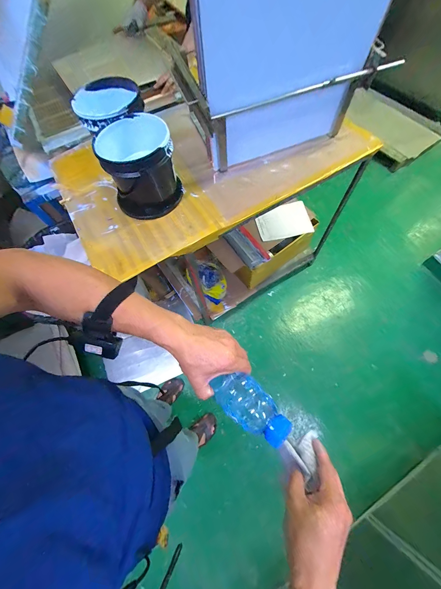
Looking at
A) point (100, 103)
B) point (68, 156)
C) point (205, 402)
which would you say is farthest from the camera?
point (205, 402)

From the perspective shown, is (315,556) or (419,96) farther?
(419,96)

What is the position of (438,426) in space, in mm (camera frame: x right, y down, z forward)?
(1130, 684, 1236)

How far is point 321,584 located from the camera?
0.836 ft

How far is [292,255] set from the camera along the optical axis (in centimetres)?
138.6

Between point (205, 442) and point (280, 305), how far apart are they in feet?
2.899

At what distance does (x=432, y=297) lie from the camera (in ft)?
5.775

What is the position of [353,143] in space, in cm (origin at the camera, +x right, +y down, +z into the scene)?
(46.5, -52.8, 83.2)

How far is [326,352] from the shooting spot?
1.356 metres

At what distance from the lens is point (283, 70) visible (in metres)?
0.711

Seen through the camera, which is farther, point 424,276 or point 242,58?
point 424,276

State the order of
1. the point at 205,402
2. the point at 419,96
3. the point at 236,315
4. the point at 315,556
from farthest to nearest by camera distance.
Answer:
the point at 419,96
the point at 236,315
the point at 205,402
the point at 315,556

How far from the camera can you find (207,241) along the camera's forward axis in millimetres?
738

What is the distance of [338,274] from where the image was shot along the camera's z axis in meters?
1.703

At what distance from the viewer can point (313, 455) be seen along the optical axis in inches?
13.41

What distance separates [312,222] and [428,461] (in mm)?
1213

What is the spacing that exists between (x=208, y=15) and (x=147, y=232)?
1.638ft

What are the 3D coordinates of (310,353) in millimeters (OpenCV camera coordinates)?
(524, 343, 1380)

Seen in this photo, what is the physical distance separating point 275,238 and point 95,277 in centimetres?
111.2

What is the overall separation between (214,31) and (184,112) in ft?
1.579

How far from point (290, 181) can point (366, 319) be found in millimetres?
1204

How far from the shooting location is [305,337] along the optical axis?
56.49 inches
